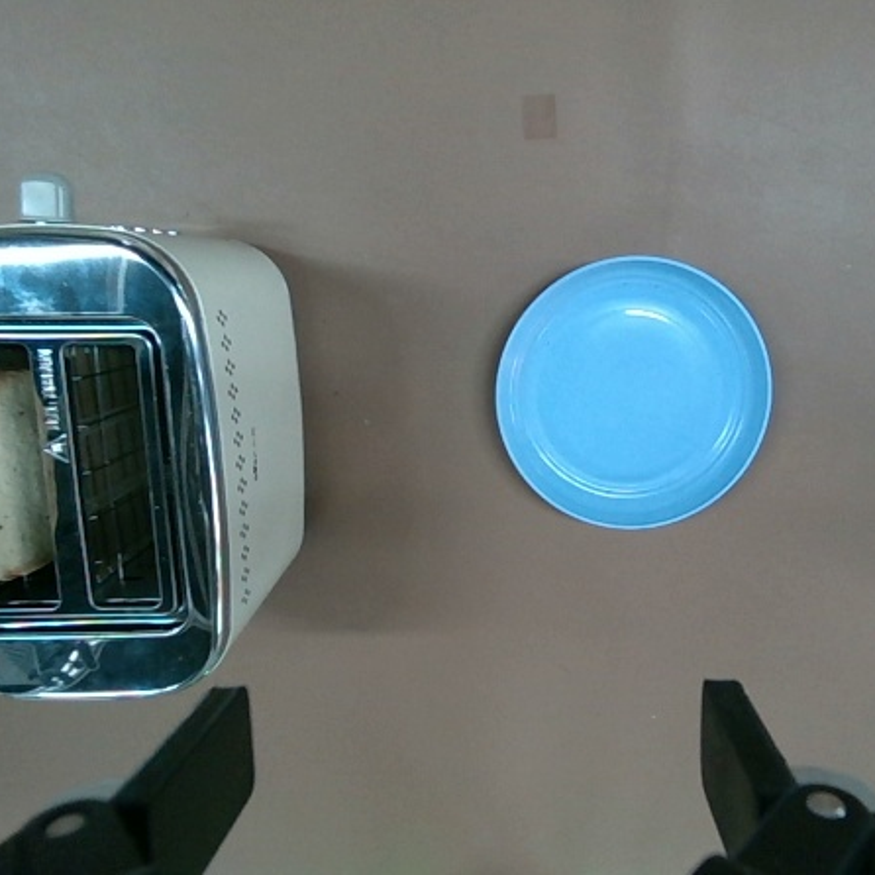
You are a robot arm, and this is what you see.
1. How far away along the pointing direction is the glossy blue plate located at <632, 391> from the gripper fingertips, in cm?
40.2
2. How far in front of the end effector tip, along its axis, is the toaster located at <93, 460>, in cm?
23.0
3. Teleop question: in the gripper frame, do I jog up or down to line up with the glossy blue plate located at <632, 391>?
up
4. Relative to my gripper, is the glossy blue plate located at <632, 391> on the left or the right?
right
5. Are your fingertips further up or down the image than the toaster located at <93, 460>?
down
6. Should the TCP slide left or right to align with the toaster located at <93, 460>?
left
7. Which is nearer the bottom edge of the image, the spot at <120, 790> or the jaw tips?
the spot at <120, 790>
